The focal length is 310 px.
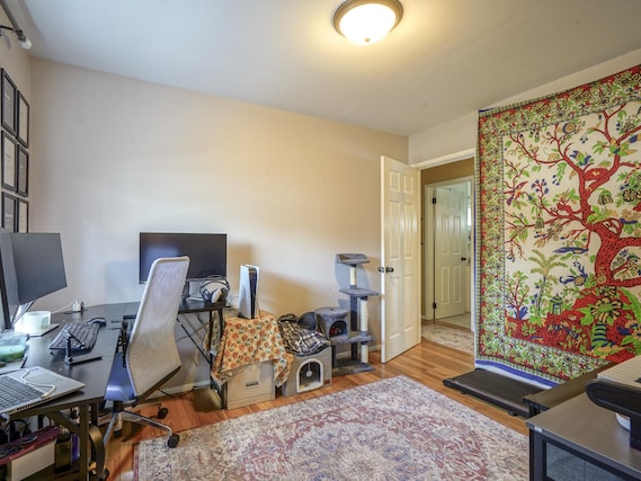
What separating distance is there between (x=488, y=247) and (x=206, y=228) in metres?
2.60

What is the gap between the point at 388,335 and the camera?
3269mm

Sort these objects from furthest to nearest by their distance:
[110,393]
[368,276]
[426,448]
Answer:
[368,276]
[426,448]
[110,393]

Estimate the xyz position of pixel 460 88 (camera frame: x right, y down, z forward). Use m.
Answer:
(1.18, -1.29, 2.72)

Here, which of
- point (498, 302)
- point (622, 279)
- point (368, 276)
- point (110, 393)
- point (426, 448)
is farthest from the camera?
point (368, 276)

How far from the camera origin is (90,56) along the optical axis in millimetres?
2144

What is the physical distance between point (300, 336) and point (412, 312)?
1626 millimetres

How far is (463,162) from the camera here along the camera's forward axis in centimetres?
441

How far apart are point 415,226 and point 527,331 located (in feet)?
4.95

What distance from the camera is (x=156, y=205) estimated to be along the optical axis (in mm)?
2511

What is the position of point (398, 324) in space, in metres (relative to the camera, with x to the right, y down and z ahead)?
(0.84, 0.91, 3.44)

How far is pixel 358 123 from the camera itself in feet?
11.6

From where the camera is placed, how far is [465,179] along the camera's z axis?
4425 mm

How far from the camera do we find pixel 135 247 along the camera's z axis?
7.95 ft

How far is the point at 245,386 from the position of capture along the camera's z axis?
2.37 meters

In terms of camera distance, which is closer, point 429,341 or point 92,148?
point 92,148

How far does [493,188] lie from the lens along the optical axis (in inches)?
117

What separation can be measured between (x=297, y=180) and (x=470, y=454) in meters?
2.53

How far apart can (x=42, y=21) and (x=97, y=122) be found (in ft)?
2.16

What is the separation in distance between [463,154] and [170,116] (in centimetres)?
282

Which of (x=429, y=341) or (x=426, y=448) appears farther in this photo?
(x=429, y=341)

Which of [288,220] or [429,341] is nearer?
[288,220]

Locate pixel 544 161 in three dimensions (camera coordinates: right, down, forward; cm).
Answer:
(182, -64, 264)
